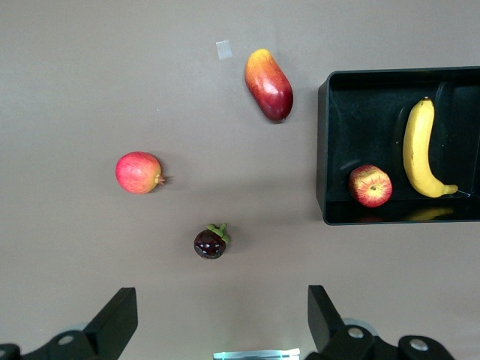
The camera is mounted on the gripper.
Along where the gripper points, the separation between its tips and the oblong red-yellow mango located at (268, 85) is 32.5 cm.
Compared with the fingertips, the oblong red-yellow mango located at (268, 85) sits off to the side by 5.3 cm right.
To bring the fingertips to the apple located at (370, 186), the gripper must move 23.0 cm right, 2.7 cm up and 33.9 cm forward.
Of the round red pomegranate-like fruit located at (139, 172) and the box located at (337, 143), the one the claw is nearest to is the round red pomegranate-like fruit.
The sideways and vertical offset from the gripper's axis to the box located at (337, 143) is 18.9 cm right and 10.3 cm up.
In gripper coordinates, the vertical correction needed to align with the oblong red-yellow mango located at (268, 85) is 19.4 cm up.
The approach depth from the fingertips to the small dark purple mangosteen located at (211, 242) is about 36.7 cm.
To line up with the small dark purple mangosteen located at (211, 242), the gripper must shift left.
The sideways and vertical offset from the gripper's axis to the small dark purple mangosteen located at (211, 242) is 4.8 cm left and 8.0 cm down.
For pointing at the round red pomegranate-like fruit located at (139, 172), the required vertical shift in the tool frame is up.
